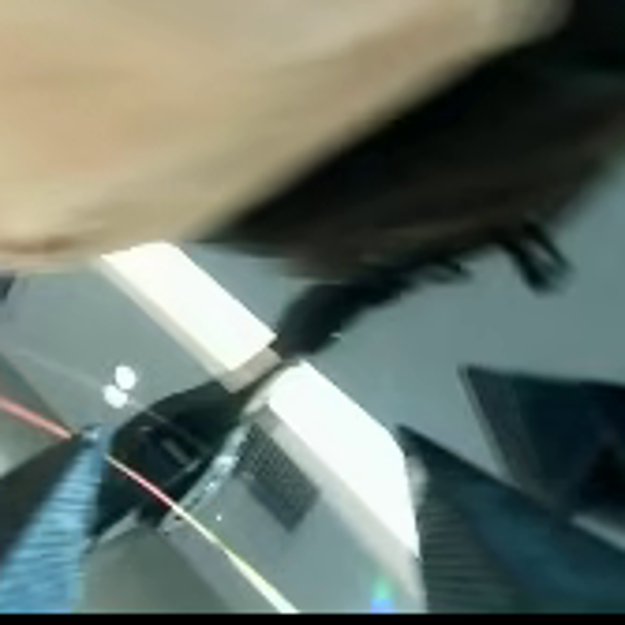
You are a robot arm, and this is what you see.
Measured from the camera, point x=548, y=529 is 123 mm away.
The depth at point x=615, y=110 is 198 mm.
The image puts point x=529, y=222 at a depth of 208 mm.
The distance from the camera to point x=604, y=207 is 200 mm.
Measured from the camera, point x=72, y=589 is 142 mm away.
